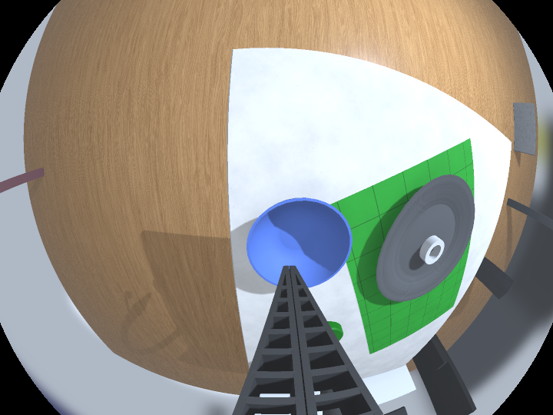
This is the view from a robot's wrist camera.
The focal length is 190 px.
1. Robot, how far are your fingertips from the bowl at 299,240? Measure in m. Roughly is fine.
Roughly 0.12 metres.
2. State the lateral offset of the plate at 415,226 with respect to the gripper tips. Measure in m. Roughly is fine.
0.22 metres right.
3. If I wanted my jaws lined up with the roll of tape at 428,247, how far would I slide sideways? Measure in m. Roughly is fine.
0.26 metres right.
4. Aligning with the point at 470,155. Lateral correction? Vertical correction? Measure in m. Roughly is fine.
0.36 metres right and 0.12 metres up.
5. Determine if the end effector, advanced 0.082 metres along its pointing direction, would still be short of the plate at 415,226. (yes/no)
Yes.
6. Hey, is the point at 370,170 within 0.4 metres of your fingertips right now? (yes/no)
Yes.
